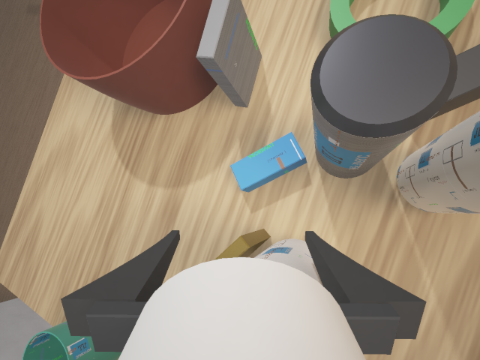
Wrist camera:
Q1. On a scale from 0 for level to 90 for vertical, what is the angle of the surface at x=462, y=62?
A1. 0 deg

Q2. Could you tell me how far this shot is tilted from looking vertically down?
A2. 20 deg

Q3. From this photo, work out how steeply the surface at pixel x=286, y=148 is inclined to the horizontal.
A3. 0 deg

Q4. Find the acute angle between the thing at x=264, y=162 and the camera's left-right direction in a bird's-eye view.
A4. 25 deg

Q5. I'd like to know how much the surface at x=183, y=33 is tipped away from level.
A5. 89 deg

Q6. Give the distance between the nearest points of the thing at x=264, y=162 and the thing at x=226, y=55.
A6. 5.6 cm

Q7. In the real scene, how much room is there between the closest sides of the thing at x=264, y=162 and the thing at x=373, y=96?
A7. 0.9 cm

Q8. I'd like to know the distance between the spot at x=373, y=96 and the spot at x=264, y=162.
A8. 12.8 cm

